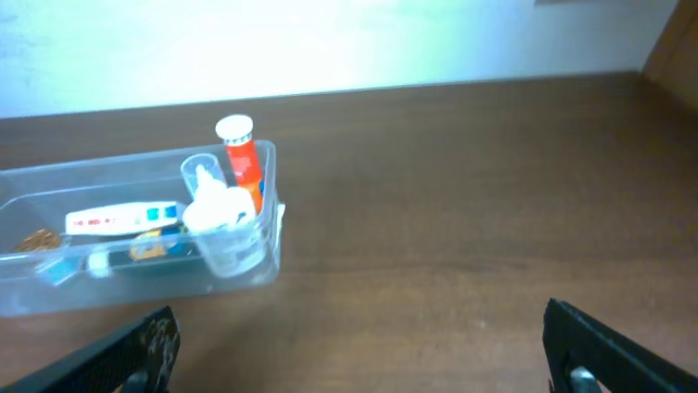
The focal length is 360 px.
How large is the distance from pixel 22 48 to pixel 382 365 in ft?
2.515

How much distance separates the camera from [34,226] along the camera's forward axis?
1.309 ft

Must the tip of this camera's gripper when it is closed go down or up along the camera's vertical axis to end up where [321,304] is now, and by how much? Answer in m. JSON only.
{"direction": "down", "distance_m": 0.073}

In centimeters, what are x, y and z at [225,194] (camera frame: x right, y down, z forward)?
(-10.7, -0.1, 31.3)

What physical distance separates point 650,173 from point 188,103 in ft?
2.471

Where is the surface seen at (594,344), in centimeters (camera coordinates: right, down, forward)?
(5.2, 3.1, 7.3)

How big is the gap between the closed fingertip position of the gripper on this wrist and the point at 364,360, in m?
0.241

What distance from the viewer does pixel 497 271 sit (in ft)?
1.198

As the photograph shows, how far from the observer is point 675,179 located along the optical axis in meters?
0.443

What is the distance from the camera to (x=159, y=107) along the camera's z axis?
26.66 inches

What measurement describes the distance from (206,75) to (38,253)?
45.0 cm

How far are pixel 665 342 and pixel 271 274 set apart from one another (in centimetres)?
36.0

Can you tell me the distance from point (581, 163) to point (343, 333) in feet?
1.299

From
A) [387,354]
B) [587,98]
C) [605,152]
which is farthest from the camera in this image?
[587,98]

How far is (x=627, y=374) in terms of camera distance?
0.063m

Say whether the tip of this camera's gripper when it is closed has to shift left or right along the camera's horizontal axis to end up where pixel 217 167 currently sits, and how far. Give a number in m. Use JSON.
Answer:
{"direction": "left", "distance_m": 0.108}

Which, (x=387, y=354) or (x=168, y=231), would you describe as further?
(x=168, y=231)

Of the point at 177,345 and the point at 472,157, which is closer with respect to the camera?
the point at 177,345

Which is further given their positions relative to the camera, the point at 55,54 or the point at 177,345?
the point at 55,54

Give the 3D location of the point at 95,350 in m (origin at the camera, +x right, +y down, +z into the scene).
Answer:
(-0.048, 0.030, 0.067)

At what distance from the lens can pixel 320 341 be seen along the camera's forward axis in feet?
1.064

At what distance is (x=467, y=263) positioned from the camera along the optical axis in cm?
37.4

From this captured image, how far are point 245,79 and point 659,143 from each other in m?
0.666

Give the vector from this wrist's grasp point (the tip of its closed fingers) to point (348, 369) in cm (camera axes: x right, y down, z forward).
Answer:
(0.2, 11.5, 21.0)

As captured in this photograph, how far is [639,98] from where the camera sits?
58.6 cm

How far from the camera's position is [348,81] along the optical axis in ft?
2.184

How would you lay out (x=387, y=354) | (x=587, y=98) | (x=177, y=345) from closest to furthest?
1. (x=177, y=345)
2. (x=387, y=354)
3. (x=587, y=98)
